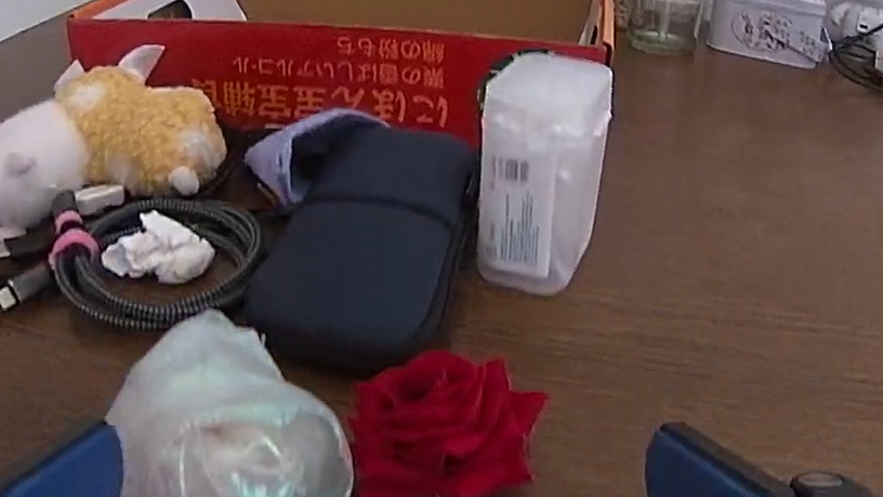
Question: Scanning sideways across the image, starting from which edge, left or right, would the yellow-white plush toy turn up sooner?
Answer: left

Question: If y counts upward from the bottom of the image, does min(y of the red rose near column 446, row 424, y of the dark pouch) equal the y of the red rose near column 446, row 424?
Answer: yes

Question: If this image were shown on a transparent display and viewed from its front, is the yellow-white plush toy to the right or left of the red rose near column 446, row 424?
Answer: left

Question: If this photo were placed immediately to the right of another photo, would the rolled plastic bag near column 229, row 447 be closer to the join than to this photo's outer edge?
Answer: yes

